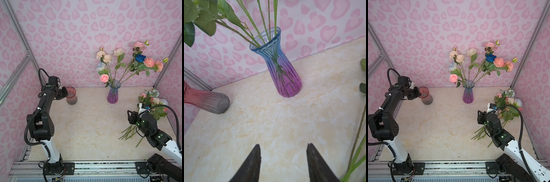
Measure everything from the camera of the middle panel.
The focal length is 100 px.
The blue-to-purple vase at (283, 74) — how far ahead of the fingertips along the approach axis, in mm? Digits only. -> 268
